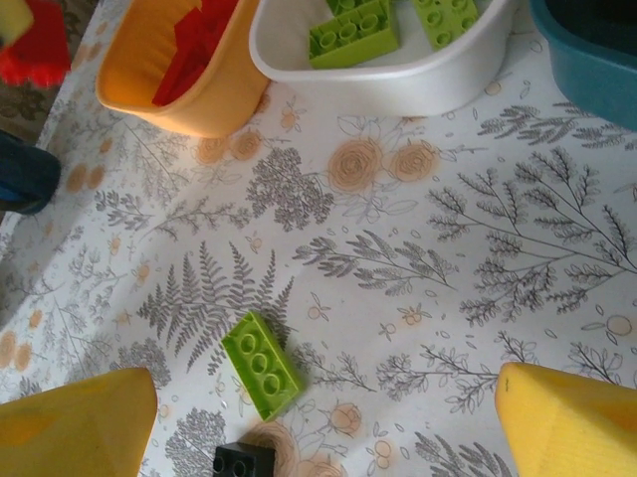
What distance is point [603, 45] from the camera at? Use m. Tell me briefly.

It's about 0.208 m away.

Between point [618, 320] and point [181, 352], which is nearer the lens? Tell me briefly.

Should be point [618, 320].

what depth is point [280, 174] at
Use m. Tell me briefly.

It's roughly 0.300 m from the lens.

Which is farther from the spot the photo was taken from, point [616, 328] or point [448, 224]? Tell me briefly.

Looks like point [448, 224].

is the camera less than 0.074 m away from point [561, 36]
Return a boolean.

False

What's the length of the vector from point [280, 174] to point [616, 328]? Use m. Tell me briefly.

Best guess: 0.227 m.

